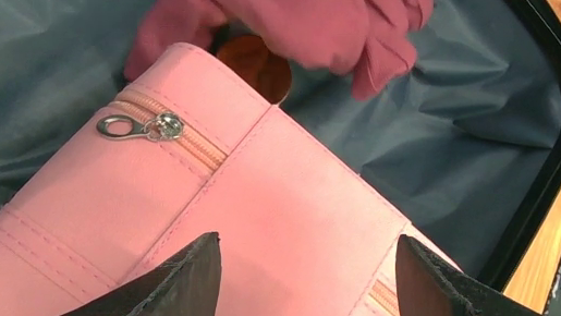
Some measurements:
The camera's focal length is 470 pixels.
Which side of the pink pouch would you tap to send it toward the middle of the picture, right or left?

left

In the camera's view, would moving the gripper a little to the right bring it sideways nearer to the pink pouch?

no

